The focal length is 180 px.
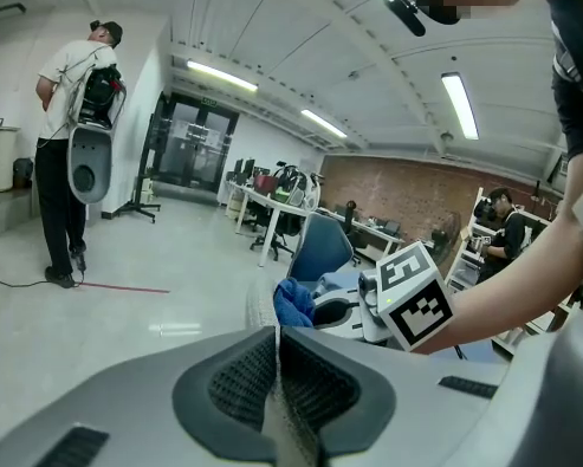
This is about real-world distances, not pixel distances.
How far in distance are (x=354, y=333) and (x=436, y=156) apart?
180.84 inches

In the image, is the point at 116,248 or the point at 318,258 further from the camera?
the point at 116,248

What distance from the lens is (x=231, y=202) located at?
3841 millimetres

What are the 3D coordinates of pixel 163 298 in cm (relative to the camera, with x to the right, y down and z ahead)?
(-90.5, 46.2, 105.0)

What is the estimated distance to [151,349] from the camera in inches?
26.52

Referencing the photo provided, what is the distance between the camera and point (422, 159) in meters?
3.344

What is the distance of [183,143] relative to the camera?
4.003 meters

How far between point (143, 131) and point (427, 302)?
3891mm

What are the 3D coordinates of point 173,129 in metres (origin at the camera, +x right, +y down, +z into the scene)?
(-3.028, -2.770, 3.758)

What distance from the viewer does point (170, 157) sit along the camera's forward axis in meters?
3.954

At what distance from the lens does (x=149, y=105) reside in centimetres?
213.5

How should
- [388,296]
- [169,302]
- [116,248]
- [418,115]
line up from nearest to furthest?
[388,296], [169,302], [116,248], [418,115]

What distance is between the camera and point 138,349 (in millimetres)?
634

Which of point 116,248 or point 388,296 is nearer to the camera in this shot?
point 388,296

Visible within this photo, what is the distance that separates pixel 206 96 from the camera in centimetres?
346.5

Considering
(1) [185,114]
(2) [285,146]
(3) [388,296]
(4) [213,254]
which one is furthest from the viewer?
(2) [285,146]

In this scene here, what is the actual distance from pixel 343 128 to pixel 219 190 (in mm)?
3684

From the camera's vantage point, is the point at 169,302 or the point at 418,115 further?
the point at 418,115

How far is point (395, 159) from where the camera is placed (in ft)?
13.091

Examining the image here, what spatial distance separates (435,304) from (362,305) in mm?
84

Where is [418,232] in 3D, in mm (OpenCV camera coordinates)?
(2688, -43, 3422)

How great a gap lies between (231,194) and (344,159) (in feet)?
11.743

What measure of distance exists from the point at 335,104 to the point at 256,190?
8.630 feet
